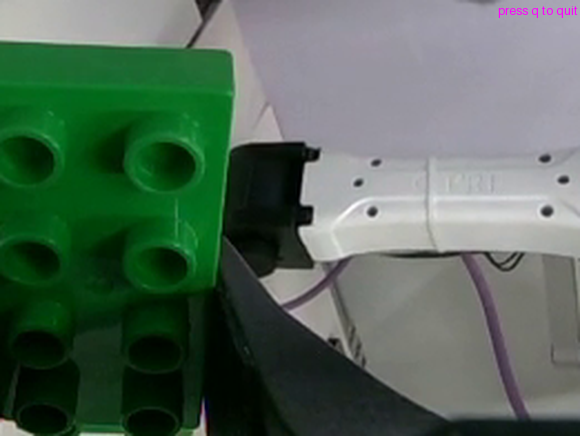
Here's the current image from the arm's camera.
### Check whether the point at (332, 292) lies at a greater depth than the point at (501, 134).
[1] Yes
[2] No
1

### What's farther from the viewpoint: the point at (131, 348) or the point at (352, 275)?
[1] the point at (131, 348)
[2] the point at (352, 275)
2

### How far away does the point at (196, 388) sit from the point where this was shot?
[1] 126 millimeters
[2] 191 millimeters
1

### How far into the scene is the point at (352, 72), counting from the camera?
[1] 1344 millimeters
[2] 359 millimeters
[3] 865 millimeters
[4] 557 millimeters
3

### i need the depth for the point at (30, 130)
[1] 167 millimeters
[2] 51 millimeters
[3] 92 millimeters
3

